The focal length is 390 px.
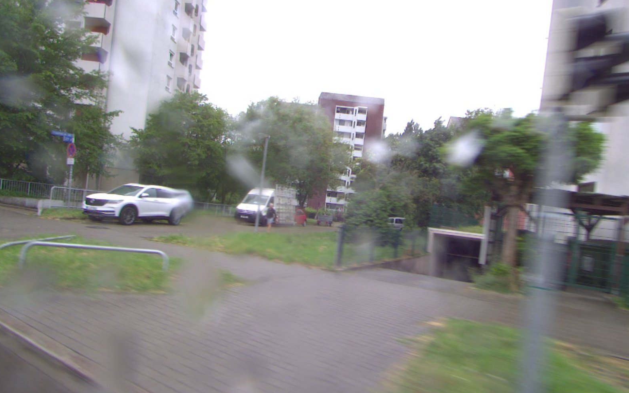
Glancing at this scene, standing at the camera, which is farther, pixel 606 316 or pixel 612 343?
pixel 606 316

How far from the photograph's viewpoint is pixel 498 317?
6116 millimetres

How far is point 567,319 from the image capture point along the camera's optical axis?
21.2 ft

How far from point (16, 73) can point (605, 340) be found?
1147 inches

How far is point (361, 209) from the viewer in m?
19.4

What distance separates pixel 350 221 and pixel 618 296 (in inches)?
443

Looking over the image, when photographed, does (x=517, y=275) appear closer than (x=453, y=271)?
Yes

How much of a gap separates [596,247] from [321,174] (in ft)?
82.4

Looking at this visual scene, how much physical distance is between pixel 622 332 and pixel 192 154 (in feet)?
118

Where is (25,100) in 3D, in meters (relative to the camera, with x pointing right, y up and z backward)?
(-17.57, 5.54, -25.47)

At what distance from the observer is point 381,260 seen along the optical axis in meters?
13.1

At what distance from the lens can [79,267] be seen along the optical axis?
640cm

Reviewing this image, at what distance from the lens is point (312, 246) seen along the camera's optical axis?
48.2 ft

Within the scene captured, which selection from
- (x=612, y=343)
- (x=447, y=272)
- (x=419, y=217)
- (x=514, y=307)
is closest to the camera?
(x=612, y=343)

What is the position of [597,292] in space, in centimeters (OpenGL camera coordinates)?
(799, -259, -1051)

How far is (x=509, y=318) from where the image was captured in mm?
6060

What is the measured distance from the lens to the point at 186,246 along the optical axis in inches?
464

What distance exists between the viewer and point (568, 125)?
108 inches

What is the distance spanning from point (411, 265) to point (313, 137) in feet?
68.5

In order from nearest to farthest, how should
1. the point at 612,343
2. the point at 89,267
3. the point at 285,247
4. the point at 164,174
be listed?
the point at 612,343 → the point at 89,267 → the point at 285,247 → the point at 164,174

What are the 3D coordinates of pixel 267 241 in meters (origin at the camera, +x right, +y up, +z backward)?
(-1.83, -1.67, -15.26)

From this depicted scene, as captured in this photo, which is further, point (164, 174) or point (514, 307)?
point (164, 174)

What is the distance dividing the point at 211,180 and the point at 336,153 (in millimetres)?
13715
